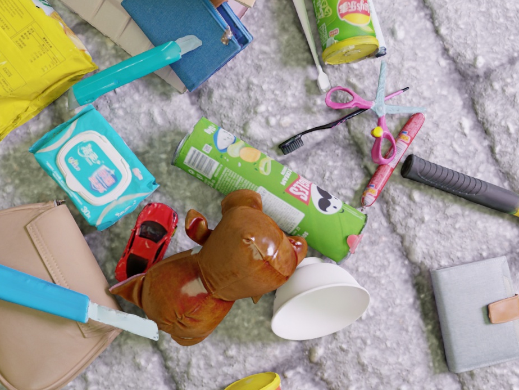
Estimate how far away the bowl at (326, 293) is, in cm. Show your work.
Edges: (273, 301), (370, 301)
True size ~ 11.4 cm
Apparent size = 370 - 273 = 97 px
Focal length ~ 520 px
Distance from the camera = focal length * true size / apparent size = 520 * 11.4 / 97 = 61.1 cm
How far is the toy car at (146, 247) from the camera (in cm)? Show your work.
Edges: (157, 202), (120, 281)
True size ~ 10.5 cm
Apparent size = sqrt((157 - 120)**2 + (281 - 202)**2) = 87 px
Distance from the camera = focal length * true size / apparent size = 520 * 10.5 / 87 = 62.8 cm
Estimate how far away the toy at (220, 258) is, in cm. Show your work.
Edges: (143, 311), (260, 195)
True size ~ 18.3 cm
Apparent size = sqrt((260 - 143)**2 + (311 - 195)**2) = 165 px
Distance from the camera = focal length * true size / apparent size = 520 * 18.3 / 165 = 57.7 cm
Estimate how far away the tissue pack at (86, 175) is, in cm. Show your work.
Edges: (58, 125), (132, 211)
True size ~ 13.4 cm
Apparent size = sqrt((132 - 58)**2 + (211 - 125)**2) = 113 px
Distance from the camera = focal length * true size / apparent size = 520 * 13.4 / 113 = 61.7 cm
